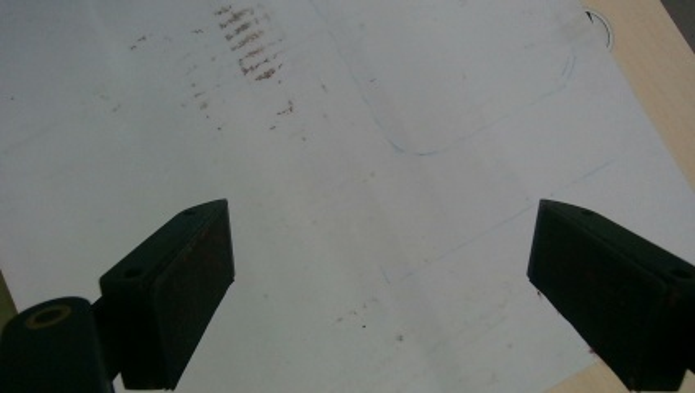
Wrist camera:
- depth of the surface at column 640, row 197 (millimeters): 286
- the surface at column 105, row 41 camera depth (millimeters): 283
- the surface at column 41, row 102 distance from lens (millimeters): 276
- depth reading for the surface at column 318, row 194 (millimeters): 276
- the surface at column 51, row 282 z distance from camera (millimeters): 260
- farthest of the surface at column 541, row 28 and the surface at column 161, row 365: surface at column 541, row 28
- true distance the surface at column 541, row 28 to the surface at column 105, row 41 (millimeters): 360
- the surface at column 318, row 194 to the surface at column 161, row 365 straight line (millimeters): 213
